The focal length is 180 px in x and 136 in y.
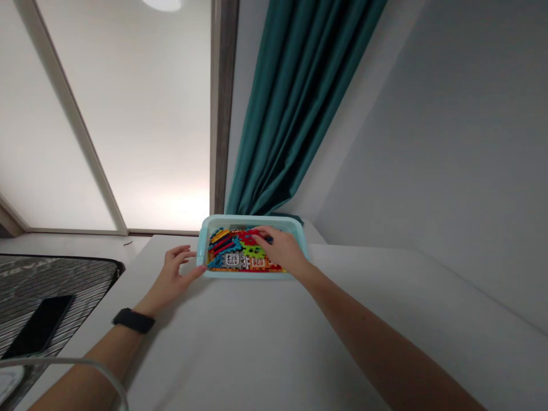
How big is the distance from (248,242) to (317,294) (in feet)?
0.595

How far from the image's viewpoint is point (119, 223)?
124.9cm

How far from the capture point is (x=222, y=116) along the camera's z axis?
826 mm

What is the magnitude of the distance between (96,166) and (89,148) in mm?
152

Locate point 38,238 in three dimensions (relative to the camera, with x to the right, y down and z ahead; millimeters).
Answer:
(-2034, 392, 1136)

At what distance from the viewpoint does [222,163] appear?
3.204ft

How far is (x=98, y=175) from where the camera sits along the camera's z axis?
939 mm

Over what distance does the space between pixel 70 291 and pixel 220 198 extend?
867 mm

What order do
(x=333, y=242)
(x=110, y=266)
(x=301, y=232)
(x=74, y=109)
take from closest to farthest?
(x=301, y=232) < (x=110, y=266) < (x=74, y=109) < (x=333, y=242)

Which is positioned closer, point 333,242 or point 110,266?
point 110,266

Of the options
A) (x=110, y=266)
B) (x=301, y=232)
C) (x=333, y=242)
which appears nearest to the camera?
(x=301, y=232)

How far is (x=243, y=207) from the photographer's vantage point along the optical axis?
105.5 centimetres

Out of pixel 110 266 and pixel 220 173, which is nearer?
pixel 110 266

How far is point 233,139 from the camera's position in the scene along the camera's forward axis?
2.986ft

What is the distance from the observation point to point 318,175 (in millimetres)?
1215

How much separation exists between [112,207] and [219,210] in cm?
86.1

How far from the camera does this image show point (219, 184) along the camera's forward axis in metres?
1.060

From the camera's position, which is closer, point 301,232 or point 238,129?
point 301,232

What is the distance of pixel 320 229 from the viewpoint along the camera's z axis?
1.366m

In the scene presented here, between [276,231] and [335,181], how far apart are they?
0.930m

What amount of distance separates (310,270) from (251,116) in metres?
0.773

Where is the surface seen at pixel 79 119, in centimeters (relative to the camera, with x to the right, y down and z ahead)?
(-97.2, -58.0, 70.3)

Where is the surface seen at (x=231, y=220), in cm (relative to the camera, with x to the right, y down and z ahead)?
(-11.0, 5.3, 44.6)
